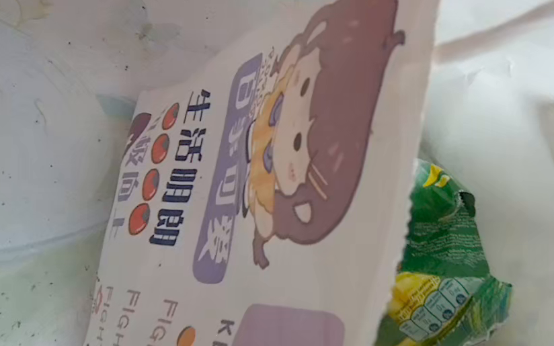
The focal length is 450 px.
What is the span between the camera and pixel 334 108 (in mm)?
115

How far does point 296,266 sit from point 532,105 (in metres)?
0.17

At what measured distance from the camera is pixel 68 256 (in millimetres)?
292

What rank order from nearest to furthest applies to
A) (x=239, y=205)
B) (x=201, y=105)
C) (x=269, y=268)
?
1. (x=269, y=268)
2. (x=239, y=205)
3. (x=201, y=105)

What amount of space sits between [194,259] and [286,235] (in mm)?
64

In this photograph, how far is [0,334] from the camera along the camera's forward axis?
0.27 metres

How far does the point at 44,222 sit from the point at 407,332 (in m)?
0.21

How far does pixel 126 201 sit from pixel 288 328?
0.18 metres

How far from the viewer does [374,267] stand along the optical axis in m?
0.09

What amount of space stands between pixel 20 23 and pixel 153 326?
20.9 centimetres

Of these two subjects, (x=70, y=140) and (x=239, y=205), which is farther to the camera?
(x=70, y=140)

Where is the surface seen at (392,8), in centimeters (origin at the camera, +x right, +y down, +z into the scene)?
(2.8, -3.7, 10.5)

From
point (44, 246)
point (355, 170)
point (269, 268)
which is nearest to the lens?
point (355, 170)

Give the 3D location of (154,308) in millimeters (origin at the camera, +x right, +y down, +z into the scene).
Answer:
(-46, 48, 190)

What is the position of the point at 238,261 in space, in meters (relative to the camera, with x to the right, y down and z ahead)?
(-0.011, 0.025, 0.142)

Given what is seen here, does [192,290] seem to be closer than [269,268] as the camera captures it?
No

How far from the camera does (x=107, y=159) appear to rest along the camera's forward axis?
12.25 inches

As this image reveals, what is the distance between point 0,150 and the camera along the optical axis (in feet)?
0.92

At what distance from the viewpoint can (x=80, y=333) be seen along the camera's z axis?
0.29 meters

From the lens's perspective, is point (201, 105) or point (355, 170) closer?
point (355, 170)

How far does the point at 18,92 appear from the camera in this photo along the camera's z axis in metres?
0.29

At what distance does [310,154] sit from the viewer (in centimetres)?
11.9

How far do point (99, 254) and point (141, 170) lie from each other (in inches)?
2.81
